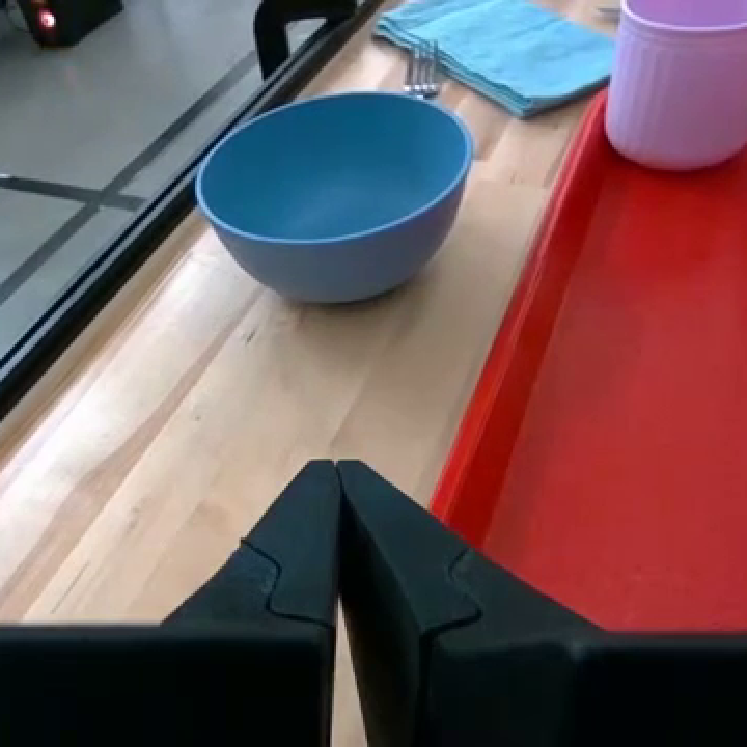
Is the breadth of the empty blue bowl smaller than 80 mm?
no

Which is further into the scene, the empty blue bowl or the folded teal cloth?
the folded teal cloth

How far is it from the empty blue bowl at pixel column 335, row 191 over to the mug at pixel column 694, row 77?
approx. 211 mm

